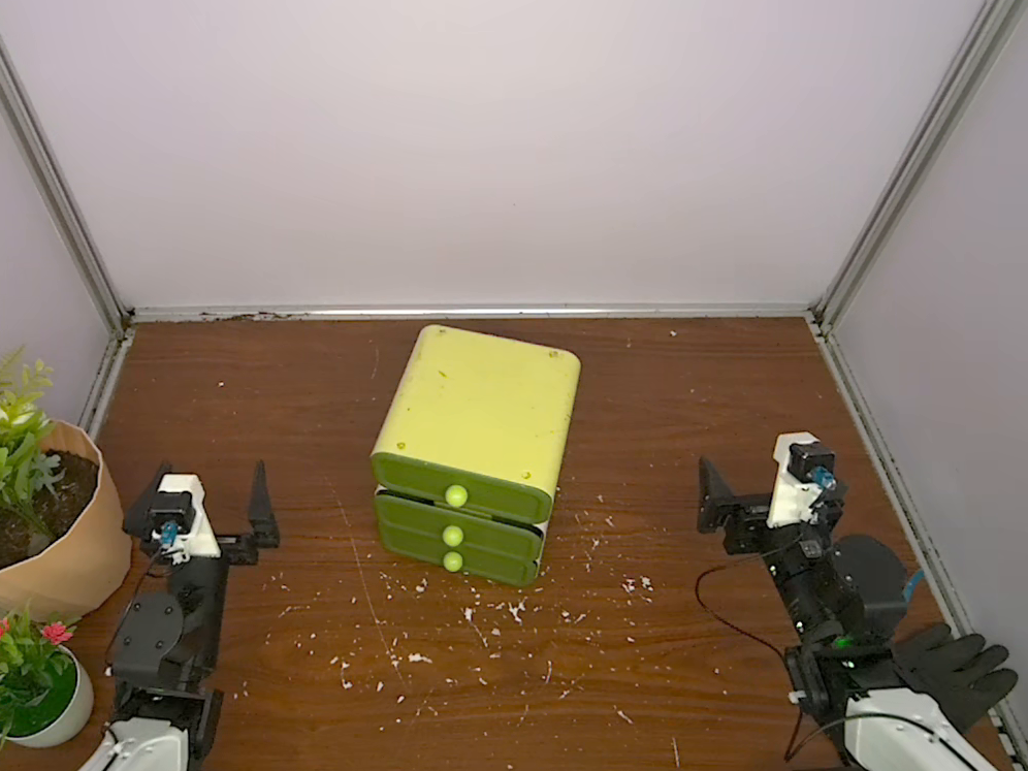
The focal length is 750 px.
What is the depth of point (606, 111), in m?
0.970
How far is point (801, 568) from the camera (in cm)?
69.3
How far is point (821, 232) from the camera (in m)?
1.139
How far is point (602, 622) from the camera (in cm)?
90.4
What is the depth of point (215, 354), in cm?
121.7
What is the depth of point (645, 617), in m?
0.903
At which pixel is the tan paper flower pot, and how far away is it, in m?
(58, 554), 0.777 m
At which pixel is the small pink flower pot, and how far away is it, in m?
(30, 682), 0.784 m
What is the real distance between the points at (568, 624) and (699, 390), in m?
0.439
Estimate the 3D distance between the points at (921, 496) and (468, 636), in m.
0.680
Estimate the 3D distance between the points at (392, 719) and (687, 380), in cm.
66.7
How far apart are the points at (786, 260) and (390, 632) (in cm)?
83.8
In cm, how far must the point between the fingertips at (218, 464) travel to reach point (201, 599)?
14.3
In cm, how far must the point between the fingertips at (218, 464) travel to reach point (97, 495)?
15.2
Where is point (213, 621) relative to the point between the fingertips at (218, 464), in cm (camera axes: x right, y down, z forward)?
1.9, 13.7, -8.3
